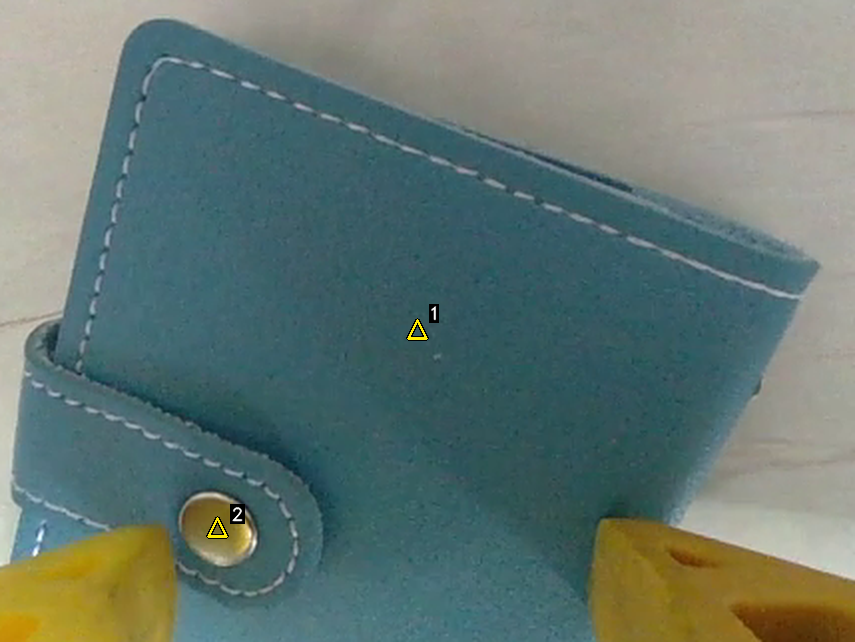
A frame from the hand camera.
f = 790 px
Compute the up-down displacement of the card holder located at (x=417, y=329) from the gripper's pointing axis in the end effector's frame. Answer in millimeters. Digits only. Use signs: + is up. 29
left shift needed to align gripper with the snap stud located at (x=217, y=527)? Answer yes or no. Yes
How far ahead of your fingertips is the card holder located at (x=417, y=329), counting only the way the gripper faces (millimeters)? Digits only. 6
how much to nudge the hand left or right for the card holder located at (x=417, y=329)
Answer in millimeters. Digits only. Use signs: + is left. -4
